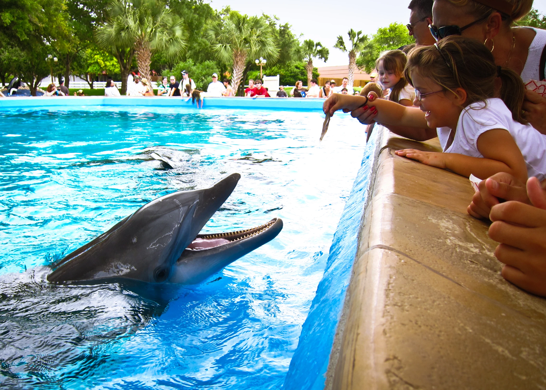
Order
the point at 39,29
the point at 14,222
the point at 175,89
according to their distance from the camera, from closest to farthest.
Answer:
the point at 14,222
the point at 175,89
the point at 39,29

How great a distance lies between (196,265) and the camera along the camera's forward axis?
7.64ft

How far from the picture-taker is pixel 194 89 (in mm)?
17594

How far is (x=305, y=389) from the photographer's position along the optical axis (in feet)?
4.44

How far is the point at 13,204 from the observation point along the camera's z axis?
4.52 m

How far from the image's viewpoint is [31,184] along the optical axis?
5.22 metres

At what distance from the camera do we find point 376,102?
296 cm

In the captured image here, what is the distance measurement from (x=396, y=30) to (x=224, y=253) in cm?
5300

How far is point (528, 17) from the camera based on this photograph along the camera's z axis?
13.5 metres

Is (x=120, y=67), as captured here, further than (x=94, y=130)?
Yes

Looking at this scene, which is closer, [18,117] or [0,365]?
[0,365]

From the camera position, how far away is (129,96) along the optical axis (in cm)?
1795

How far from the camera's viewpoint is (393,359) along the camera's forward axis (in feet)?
2.39

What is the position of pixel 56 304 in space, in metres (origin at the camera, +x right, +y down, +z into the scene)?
(-1.12, 0.57, 2.10)

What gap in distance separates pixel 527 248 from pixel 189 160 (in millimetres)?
5740

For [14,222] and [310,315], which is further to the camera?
[14,222]

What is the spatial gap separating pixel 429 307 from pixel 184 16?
120 feet

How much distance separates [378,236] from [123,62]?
102 feet

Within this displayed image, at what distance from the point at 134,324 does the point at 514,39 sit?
275 centimetres

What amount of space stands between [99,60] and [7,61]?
7431mm

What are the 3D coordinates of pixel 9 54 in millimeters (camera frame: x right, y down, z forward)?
(-18693, -9978, 28781)

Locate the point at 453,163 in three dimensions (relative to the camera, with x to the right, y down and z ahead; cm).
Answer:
(105, -18, 236)

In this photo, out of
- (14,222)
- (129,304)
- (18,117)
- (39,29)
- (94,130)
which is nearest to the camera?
(129,304)
